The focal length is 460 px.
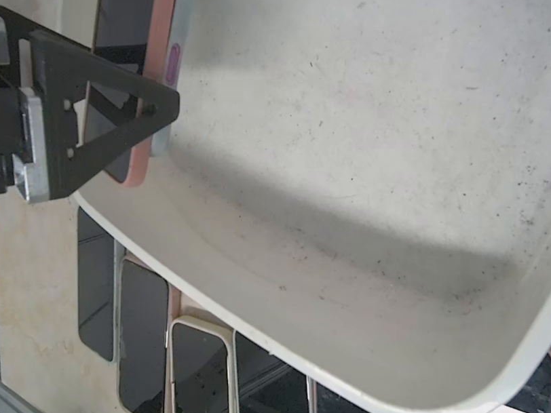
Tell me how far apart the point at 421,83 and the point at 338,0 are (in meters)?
0.073

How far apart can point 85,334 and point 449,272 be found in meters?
0.427

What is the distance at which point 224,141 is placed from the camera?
1.154 ft

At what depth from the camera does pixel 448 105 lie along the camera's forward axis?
0.240 m

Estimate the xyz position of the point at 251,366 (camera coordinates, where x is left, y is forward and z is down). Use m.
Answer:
(0.017, 0.366, 0.116)

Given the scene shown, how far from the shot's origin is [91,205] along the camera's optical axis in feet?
1.109

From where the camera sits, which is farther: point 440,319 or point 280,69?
point 280,69

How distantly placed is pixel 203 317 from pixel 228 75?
7.58 inches

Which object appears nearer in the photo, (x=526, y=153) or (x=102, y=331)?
(x=526, y=153)

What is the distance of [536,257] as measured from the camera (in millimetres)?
216

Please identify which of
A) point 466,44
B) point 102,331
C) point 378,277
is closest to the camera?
point 466,44

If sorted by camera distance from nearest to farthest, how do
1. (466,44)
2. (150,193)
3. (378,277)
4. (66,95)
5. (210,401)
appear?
(66,95) → (466,44) → (378,277) → (150,193) → (210,401)

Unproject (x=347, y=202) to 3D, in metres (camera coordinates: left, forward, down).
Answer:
(-0.047, 0.289, -0.003)

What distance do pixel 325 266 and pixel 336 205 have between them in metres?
0.038

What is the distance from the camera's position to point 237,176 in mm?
349

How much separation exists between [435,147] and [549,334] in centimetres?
11.4

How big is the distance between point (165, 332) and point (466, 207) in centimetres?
30.2

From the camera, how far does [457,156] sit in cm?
24.0

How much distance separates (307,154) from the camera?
303 millimetres

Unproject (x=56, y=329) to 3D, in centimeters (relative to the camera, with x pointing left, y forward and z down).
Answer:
(26.1, 57.4, 13.6)

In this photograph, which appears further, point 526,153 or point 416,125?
point 416,125

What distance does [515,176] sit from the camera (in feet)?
0.732

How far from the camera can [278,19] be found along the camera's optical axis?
0.989 ft
